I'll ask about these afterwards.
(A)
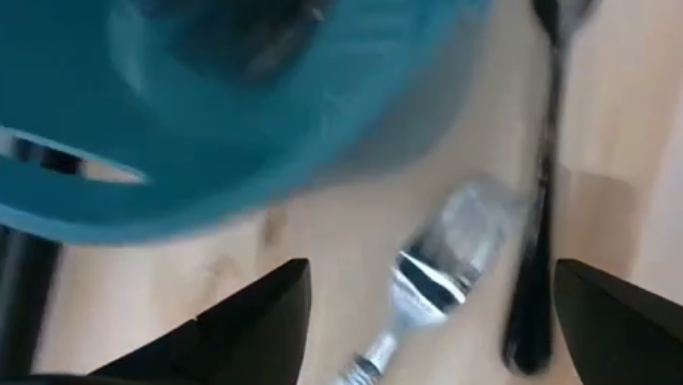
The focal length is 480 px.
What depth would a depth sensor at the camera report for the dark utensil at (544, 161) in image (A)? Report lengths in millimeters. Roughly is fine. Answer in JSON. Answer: {"result_mm": 151}
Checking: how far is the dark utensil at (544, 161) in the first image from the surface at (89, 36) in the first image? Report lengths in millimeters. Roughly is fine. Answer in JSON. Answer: {"result_mm": 181}
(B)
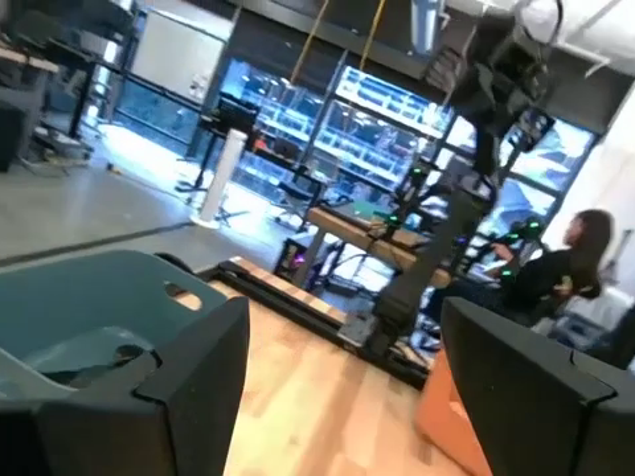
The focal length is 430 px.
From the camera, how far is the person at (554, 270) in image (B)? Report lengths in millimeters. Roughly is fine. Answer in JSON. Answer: {"result_mm": 2364}
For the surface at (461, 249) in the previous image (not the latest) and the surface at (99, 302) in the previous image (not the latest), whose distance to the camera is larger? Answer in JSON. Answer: {"result": "surface at (99, 302) in the previous image (not the latest)"}
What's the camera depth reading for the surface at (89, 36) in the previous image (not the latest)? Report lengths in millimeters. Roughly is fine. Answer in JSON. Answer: {"result_mm": 201}
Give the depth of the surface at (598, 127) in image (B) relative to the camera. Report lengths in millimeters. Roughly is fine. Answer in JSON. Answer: {"result_mm": 4385}
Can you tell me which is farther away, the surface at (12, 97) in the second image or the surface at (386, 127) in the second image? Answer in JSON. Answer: {"result": "surface at (386, 127) in the second image"}
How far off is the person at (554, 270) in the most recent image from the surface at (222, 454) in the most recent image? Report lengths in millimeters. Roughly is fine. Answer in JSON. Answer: {"result_mm": 2638}
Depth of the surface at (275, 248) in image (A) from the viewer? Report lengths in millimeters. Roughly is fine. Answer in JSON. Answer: {"result_mm": 184}
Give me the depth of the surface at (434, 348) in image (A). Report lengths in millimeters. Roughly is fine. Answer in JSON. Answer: {"result_mm": 161}
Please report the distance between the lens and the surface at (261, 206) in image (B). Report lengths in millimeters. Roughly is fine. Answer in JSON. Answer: {"result_mm": 4865}
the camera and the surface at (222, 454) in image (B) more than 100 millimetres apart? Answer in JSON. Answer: {"result": false}
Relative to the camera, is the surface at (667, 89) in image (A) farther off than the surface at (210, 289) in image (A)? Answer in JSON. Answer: {"result": false}
